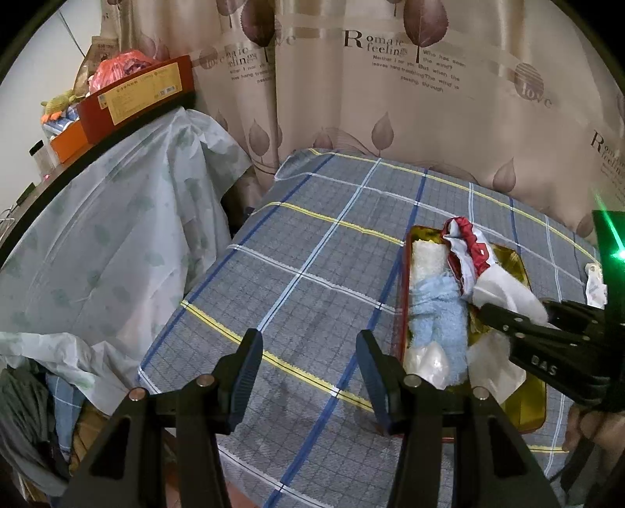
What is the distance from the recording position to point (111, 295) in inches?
19.22

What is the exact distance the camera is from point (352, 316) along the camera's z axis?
25.4 cm

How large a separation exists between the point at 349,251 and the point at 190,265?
0.552 metres

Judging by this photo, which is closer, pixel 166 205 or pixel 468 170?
pixel 468 170

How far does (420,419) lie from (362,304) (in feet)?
0.685

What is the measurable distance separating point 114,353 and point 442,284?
0.786m

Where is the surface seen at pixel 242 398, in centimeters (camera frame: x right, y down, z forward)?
(-2.5, 4.9, 7.9)

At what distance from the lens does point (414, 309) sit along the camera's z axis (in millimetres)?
226

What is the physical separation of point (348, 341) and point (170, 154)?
63.7 centimetres

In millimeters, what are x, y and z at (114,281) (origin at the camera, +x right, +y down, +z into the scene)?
(-525, 32, 492)

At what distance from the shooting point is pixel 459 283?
0.202 metres

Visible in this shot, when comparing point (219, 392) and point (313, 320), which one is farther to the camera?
point (313, 320)

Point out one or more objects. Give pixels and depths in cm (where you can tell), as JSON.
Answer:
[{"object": "cream towel roll", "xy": [428, 258], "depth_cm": 24.4}, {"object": "light blue fluffy cloth", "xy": [441, 321], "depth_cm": 20.0}, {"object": "red-trimmed garment", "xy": [469, 250], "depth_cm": 21.7}, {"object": "sock", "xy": [504, 289], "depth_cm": 14.8}, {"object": "leaf-print curtain", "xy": [391, 78], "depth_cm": 32.7}, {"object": "tray", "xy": [402, 274]}]

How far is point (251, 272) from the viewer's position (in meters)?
0.299

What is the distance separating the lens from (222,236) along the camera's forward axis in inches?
30.88

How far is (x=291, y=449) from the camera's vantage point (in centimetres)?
16.7

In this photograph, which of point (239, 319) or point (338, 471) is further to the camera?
point (239, 319)

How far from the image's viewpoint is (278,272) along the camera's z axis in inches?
11.71
